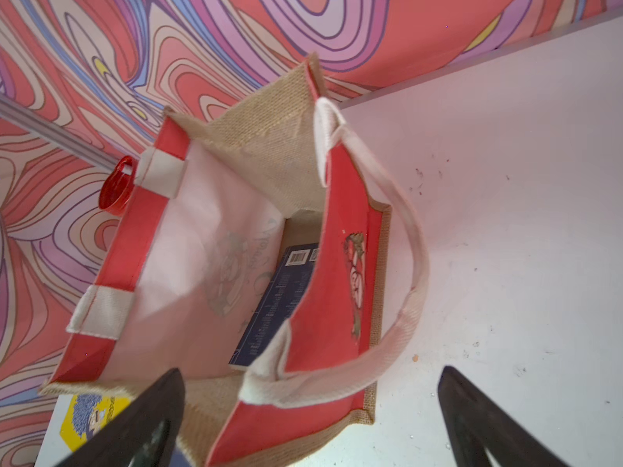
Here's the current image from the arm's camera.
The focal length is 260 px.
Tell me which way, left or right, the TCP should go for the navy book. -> Left.
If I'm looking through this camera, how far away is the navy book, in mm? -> 370mm.
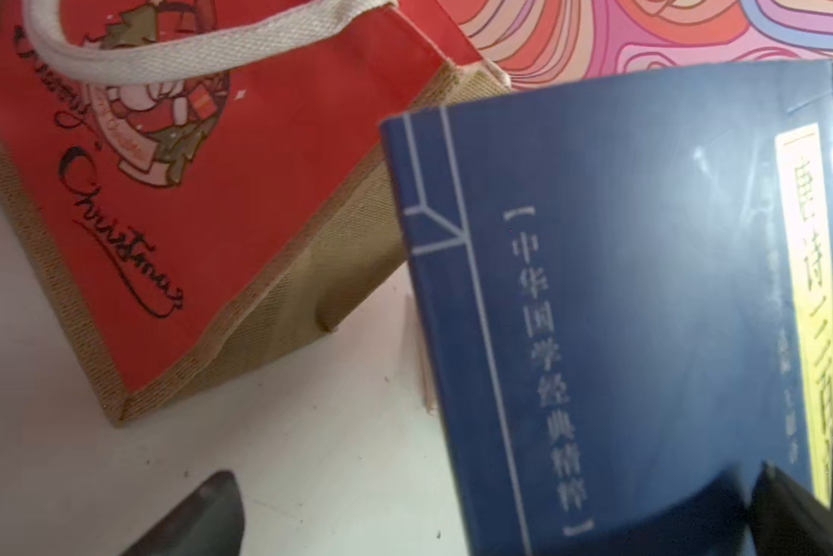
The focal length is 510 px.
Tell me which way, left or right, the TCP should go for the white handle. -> Left.
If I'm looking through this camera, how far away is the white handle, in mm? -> 207mm.
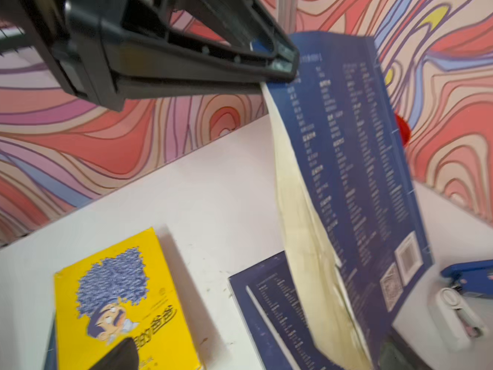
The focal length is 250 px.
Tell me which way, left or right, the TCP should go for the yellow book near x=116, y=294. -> Left.
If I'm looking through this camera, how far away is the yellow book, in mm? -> 326mm.
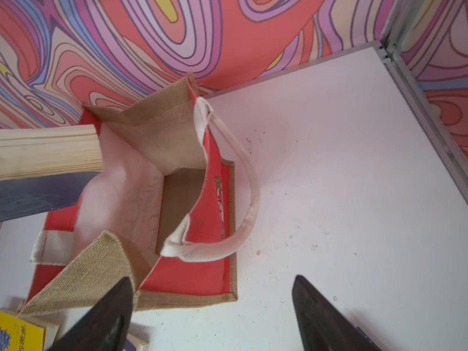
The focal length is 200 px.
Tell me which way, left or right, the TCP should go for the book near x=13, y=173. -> Left.
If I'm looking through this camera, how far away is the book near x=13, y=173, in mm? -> 121mm.
